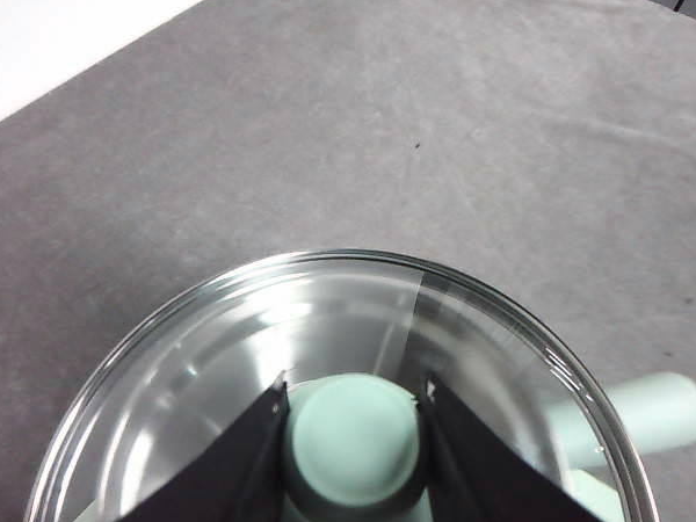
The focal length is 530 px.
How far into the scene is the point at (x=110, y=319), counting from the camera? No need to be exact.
Roughly 35 centimeters.
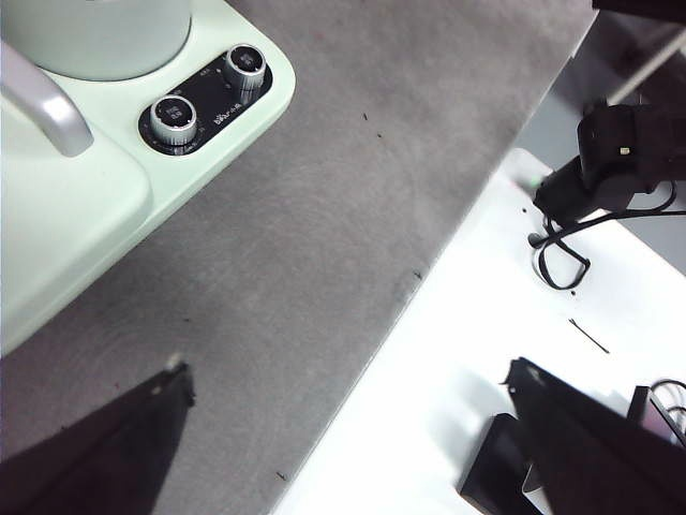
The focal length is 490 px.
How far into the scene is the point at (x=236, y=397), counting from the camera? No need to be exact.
Roughly 39 centimeters.
